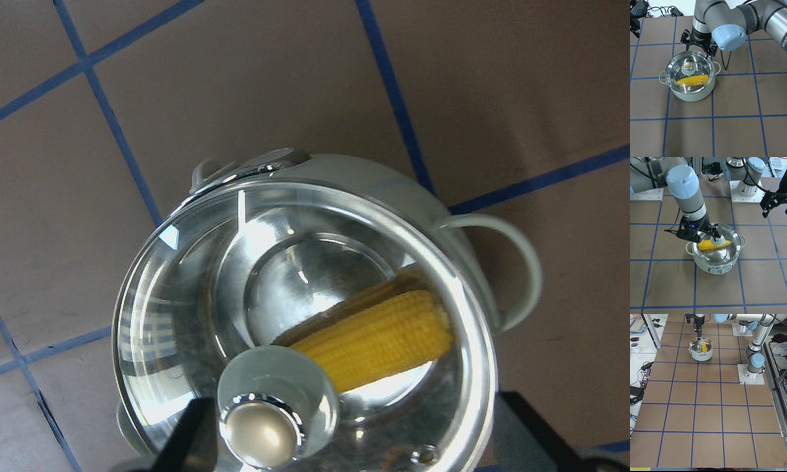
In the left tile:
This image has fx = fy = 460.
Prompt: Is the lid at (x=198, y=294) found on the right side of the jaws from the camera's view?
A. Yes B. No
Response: B. No

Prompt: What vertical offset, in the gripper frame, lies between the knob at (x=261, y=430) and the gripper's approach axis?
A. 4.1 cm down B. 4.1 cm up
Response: A. 4.1 cm down

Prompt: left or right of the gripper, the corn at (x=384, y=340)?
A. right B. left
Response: A. right

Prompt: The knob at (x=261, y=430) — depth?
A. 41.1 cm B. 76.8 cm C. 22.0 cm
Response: C. 22.0 cm

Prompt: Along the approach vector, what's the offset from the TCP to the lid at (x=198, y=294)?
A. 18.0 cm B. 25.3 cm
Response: A. 18.0 cm

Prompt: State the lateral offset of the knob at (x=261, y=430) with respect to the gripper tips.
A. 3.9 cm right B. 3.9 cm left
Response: B. 3.9 cm left

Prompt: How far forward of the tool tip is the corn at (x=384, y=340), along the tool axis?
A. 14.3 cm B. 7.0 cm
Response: A. 14.3 cm

